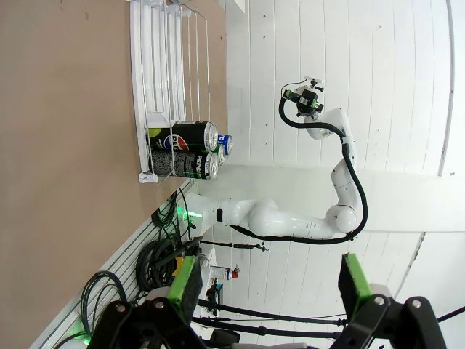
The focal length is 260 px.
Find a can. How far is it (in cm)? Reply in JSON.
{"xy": [191, 134], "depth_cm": 47.4}
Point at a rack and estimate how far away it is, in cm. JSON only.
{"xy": [165, 49], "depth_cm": 53.3}
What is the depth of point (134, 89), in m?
0.453
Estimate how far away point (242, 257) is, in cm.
235.7
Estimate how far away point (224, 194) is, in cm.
213.8
